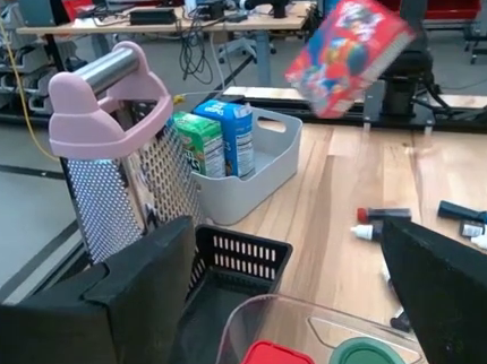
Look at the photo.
Input: If the gripper were lined up over the red lid near x=279, y=354 but meant to reach the green lid near x=361, y=355, which way should it shift in the image, left or right?
Output: right
Input: To correct an aim that landed on the red lid near x=279, y=354 when the green lid near x=361, y=355 was the target, which way in the image should it move, right or left?
Output: right
